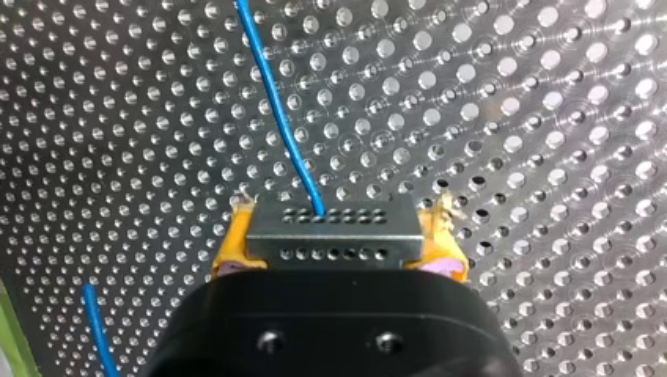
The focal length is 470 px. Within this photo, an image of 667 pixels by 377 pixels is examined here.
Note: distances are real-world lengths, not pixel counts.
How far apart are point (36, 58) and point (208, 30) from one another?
0.147 m

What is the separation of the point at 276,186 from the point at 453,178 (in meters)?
0.114

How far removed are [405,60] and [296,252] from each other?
0.174 metres

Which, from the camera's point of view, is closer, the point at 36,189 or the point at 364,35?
the point at 364,35

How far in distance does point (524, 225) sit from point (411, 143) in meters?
0.078

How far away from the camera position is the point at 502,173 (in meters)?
0.258

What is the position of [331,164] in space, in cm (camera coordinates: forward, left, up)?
(29.1, 0.0, 1.9)

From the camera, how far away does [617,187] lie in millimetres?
241

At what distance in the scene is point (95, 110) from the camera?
0.339 metres

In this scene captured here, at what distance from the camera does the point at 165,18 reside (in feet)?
0.965

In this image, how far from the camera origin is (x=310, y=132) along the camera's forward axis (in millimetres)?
288

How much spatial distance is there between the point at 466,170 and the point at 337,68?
9.3 cm

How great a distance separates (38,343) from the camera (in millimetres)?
468

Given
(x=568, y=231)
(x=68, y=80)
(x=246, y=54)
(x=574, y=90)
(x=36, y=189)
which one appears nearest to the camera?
(x=574, y=90)

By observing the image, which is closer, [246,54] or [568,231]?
[568,231]

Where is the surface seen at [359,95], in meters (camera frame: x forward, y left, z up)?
(0.271, -0.016, 0.057)

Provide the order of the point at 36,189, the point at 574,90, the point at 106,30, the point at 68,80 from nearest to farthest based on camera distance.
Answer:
the point at 574,90 → the point at 106,30 → the point at 68,80 → the point at 36,189

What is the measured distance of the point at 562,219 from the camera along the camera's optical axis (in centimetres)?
25.6

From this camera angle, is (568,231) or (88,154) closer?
(568,231)

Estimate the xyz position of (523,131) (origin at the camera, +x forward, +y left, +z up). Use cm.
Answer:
(24.7, -10.0, 3.3)

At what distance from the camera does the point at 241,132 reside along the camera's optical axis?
0.999 feet

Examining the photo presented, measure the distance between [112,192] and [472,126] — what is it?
268mm

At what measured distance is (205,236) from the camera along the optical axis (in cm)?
34.6
